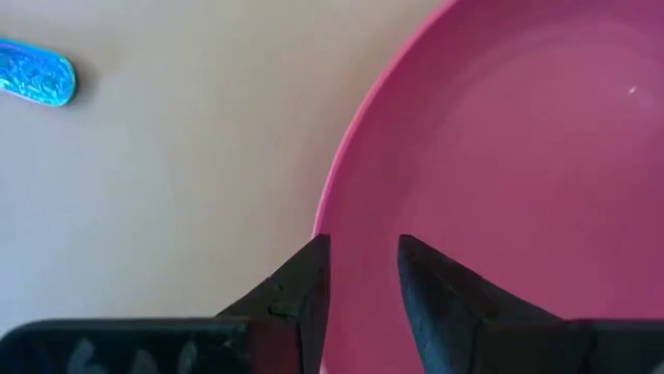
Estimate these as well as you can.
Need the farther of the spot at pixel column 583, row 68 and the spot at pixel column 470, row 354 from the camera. The spot at pixel column 583, row 68
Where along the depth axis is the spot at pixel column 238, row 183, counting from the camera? Approximately 6.2 inches
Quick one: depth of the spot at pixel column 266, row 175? Approximately 6.3 inches
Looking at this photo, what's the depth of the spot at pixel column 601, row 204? Approximately 6.7 inches
